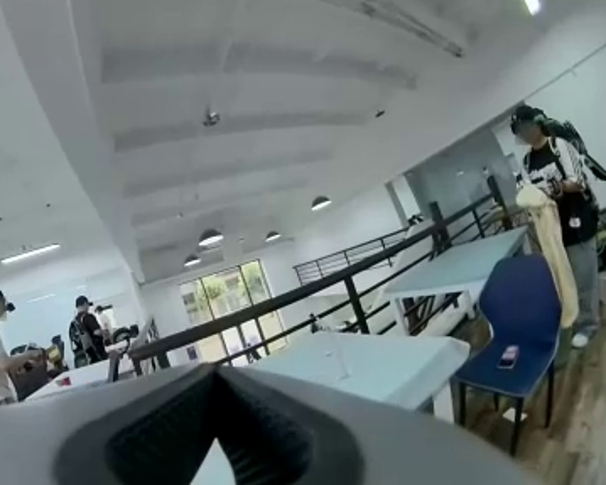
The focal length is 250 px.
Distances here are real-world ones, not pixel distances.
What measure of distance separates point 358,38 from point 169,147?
315.0 centimetres

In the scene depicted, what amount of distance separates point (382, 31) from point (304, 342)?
4010 millimetres

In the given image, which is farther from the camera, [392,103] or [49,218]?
[392,103]

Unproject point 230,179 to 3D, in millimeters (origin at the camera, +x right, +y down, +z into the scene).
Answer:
(-1582, -1422, 5467)

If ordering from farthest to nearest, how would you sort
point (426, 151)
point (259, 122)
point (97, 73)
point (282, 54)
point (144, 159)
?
point (426, 151) → point (259, 122) → point (144, 159) → point (282, 54) → point (97, 73)

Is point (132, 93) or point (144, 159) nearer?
point (132, 93)

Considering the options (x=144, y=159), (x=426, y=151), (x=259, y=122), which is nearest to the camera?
(x=144, y=159)

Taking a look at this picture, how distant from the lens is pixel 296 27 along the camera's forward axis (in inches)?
97.22

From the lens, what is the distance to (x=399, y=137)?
18.215 feet

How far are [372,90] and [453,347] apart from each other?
4.965 metres

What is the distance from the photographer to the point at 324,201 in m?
6.145

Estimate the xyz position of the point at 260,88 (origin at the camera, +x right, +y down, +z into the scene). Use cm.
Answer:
(-49.5, -219.2, 330.0)

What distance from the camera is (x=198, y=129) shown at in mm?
3403

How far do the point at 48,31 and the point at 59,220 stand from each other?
4.838 m

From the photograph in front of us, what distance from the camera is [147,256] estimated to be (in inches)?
256.69

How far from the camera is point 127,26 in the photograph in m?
1.454

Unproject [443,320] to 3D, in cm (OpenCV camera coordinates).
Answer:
(140.2, 73.9, 246.8)

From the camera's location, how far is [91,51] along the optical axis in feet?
4.551

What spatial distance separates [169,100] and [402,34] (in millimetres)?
3490

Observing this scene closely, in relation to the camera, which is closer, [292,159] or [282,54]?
[282,54]

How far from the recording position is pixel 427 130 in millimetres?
5075

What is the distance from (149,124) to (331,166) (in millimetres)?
5076

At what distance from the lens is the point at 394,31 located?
314.1cm
